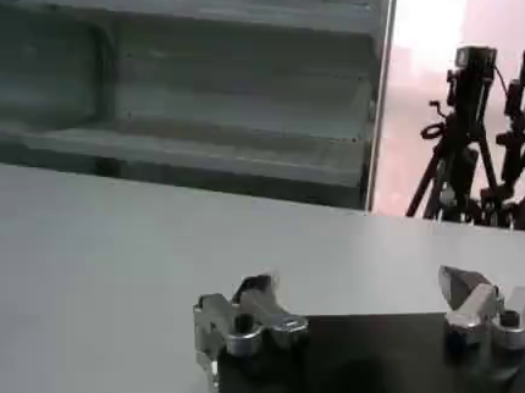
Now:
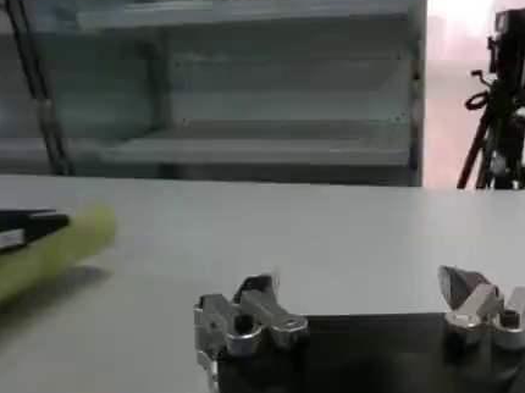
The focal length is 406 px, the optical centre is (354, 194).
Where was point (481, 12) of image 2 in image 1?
[445, 47]
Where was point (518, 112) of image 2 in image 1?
[470, 147]
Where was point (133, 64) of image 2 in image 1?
[78, 48]
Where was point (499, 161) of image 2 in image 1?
[449, 193]
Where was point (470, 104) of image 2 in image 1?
[426, 133]
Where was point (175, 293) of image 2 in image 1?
[63, 307]
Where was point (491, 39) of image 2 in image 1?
[451, 73]
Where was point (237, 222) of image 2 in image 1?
[159, 230]
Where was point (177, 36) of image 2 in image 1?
[131, 26]
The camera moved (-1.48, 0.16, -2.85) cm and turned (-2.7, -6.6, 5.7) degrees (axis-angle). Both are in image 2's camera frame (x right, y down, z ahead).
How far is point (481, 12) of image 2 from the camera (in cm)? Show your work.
Same point in image 1: (445, 47)
Lens distortion: small
Corrected for the turn = (445, 47) rotated by (2.7, 6.6, -5.7) degrees = (481, 9)
Disparity in y = 9 − 12 = -3 px, too small to triangulate
Estimated depth ≈ 129.8 cm
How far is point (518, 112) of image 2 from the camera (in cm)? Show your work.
Same point in image 1: (470, 147)
Lens distortion: small
Corrected for the turn = (470, 147) rotated by (2.7, 6.6, -5.7) degrees = (517, 111)
Disparity in x = 517 − 518 = -1 px, too small to triangulate
Estimated depth ≈ 97.5 cm
